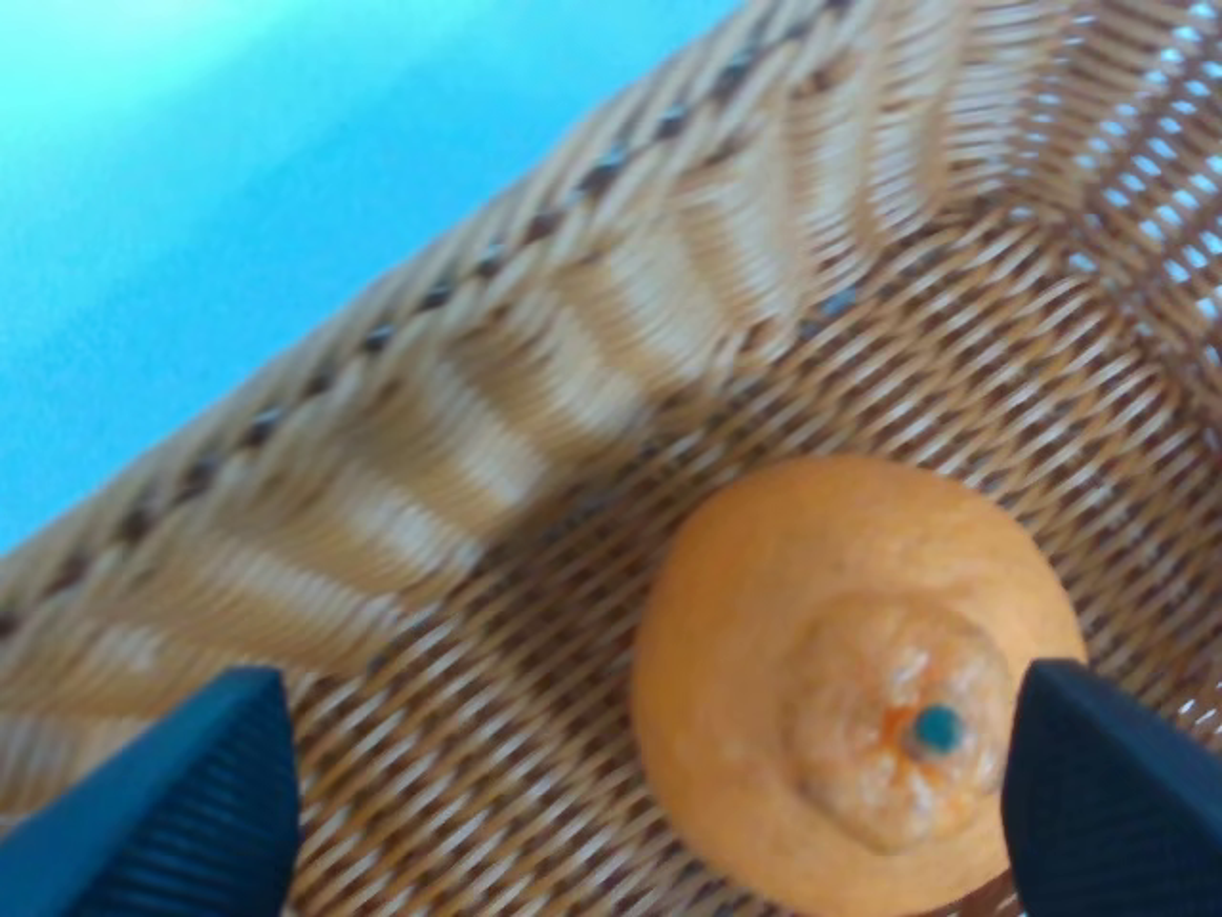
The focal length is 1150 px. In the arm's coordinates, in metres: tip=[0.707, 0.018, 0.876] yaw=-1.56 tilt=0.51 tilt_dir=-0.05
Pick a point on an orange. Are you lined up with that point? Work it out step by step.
Orange: pixel (850, 669)
Going straight down, the gripper lands at: (625, 685)
Gap right in the picture ~ 0.033 m
Gap up in the picture ~ 0.005 m
Picture right, in the arm's axes = (cos(yaw), sin(yaw)) = (cos(-1.56), sin(-1.56)) = (0.011, -1.000)
Picture up, in the arm's axes = (-sin(yaw), cos(yaw)) = (1.000, 0.011)
Move = gap right * picture right + gap up * picture up = 0.033 * (0.011, -1.000) + 0.005 * (1.000, 0.011) = (0.005, -0.033) m
New position = tip + move = (0.707, 0.018) + (0.005, -0.033) = (0.712, -0.015) m
Length of the move = sqrt(0.005**2 + (-0.033)**2) = 0.033 m
Lined up (within 0.02 m)? 0.033 >= 0.02, so no
